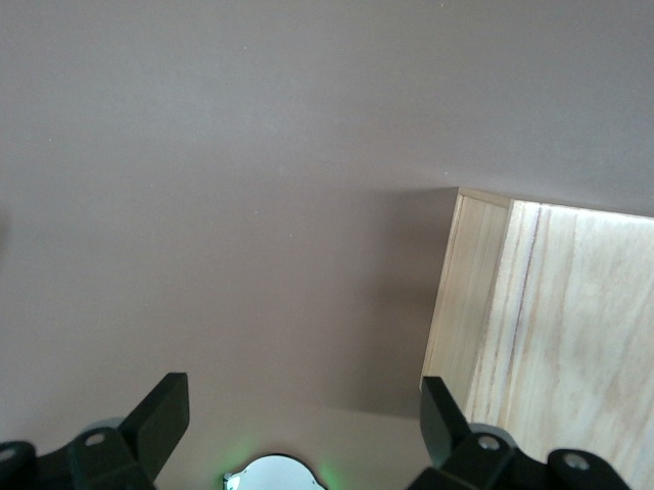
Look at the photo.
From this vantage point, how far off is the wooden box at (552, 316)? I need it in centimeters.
Roughly 42.8 centimeters
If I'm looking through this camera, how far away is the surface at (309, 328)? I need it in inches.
Roughly 26.3 inches
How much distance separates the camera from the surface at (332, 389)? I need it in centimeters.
Roughly 69.1 centimeters
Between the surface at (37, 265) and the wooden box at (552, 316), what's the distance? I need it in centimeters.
Roughly 77.7 centimeters
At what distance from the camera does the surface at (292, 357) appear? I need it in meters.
Roughly 0.681 meters
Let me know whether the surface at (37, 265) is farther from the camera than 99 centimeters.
No
